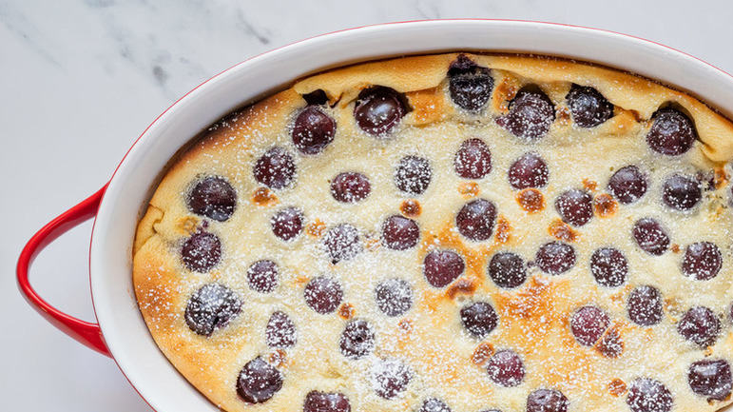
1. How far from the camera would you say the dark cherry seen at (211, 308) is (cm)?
45.4 cm
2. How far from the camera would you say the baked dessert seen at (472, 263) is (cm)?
45.4 cm
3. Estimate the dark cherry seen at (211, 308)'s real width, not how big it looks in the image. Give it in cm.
2.4 cm
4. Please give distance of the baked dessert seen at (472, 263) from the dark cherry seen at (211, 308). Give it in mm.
113 mm
